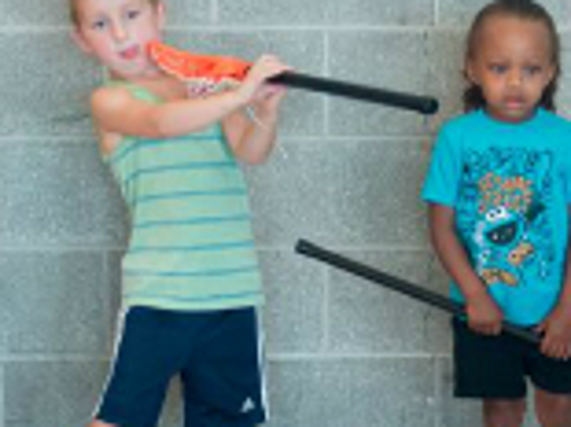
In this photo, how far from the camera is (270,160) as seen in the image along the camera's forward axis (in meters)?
4.24

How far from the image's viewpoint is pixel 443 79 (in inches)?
166

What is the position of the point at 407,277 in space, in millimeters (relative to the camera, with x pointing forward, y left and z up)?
(4257, -226, -120)

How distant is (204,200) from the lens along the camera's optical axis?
12.7 ft

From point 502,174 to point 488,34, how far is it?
0.79 feet

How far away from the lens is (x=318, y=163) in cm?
424

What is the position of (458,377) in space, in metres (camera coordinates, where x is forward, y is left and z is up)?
(4.01, -0.30, -0.29)

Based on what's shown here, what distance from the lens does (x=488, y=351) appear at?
3950 millimetres

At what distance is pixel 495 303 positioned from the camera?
3880 millimetres

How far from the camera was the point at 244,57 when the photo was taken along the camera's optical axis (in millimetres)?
4201

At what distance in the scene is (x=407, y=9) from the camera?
4.20 m

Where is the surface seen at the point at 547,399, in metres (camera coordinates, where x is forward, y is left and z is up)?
(3.98, -0.45, -0.32)

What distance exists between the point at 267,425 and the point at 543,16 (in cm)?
97

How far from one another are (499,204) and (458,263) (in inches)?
4.8

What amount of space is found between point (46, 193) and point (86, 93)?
202 millimetres

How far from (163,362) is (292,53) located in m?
0.66

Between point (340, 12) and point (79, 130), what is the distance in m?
0.53

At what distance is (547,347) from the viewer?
12.6ft
